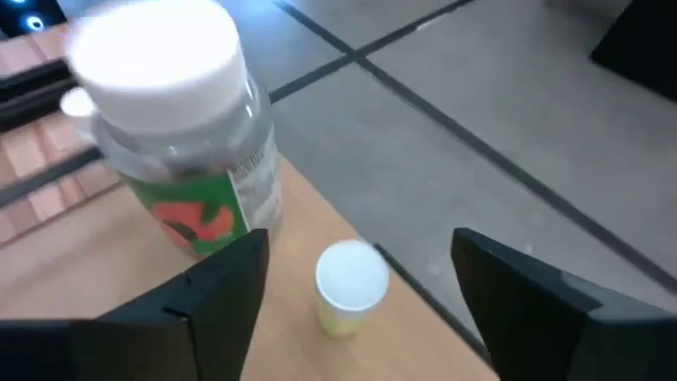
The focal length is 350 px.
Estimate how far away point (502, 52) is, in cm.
192.4
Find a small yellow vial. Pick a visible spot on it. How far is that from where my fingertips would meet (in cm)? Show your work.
Where the fingertips would meet: at (369, 247), depth ~ 10.9 cm
Small yellow vial: at (349, 280), depth ~ 12.1 cm
Ahead = object depth - fingertip depth = 12.1 - 10.9 = 1.2 cm
Right of the fingertips ~ -0.6 cm
Down from the fingertips ~ 1.4 cm
Distance = sqrt(ahead**2 + right**2 + down**2) = sqrt(1.2**2 + (-0.6)**2 + 1.4**2) = 1.9 cm
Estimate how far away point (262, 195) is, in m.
0.149
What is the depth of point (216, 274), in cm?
7.3
